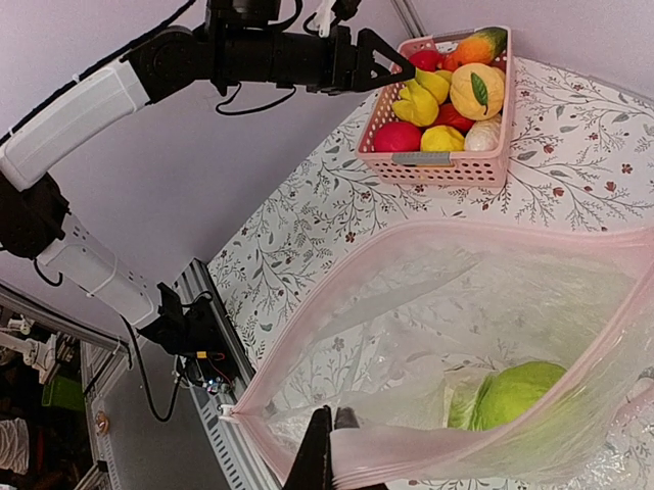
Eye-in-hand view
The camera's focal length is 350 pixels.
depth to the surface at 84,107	10 inches
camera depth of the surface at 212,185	26 inches
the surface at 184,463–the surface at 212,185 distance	21 inches
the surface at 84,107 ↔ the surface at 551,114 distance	23 inches
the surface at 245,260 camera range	25 inches
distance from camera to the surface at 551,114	17 inches
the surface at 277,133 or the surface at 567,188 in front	The surface at 567,188
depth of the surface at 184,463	19 inches
